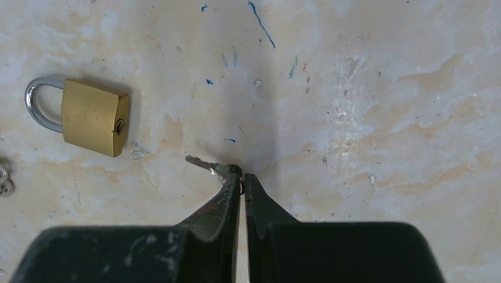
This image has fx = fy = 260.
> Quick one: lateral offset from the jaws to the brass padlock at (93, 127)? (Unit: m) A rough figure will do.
Probably 0.08 metres to the left.
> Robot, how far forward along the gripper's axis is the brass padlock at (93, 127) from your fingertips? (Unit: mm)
I'd say 14 millimetres.
